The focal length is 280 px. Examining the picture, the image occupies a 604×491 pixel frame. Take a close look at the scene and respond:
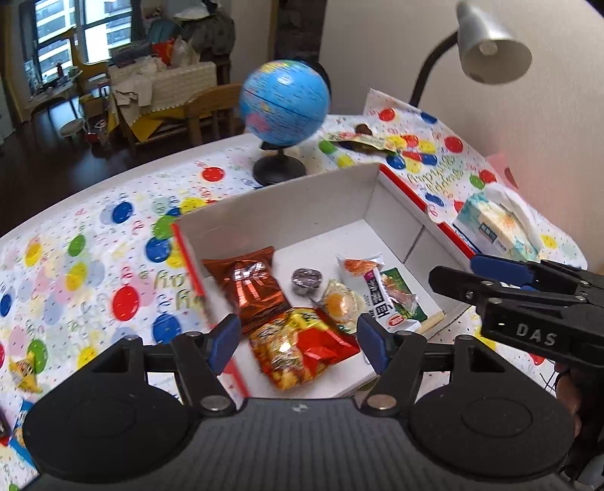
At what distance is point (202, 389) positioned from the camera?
0.064 m

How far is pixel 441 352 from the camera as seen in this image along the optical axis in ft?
0.283

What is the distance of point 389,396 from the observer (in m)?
0.061

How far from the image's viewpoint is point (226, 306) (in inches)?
12.83

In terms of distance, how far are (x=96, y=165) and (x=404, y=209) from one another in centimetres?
224.3

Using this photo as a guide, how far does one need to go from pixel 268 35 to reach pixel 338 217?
1.988 meters

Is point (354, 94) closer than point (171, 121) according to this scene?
Yes

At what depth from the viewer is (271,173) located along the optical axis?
18.80 inches

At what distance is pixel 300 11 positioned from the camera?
10.743 ft

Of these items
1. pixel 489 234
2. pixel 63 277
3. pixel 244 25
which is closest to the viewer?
pixel 63 277

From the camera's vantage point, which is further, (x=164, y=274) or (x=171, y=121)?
(x=171, y=121)

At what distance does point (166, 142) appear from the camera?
1804mm

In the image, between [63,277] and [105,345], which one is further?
[63,277]

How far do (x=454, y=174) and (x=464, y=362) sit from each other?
586 millimetres

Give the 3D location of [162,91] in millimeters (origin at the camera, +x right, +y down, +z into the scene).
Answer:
(-875, -1029, 1449)

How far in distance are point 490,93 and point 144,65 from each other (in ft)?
6.995

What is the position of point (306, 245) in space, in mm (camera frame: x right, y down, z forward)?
(10, -10, 398)

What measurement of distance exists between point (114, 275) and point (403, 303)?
386 mm

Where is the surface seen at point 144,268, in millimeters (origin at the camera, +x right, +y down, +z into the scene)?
(-211, 22, 345)

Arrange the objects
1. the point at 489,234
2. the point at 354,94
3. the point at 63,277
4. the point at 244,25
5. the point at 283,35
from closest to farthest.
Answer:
the point at 63,277, the point at 489,234, the point at 354,94, the point at 244,25, the point at 283,35

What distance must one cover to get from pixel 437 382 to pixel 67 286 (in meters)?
0.514

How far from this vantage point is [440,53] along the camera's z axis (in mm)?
441

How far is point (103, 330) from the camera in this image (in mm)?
280
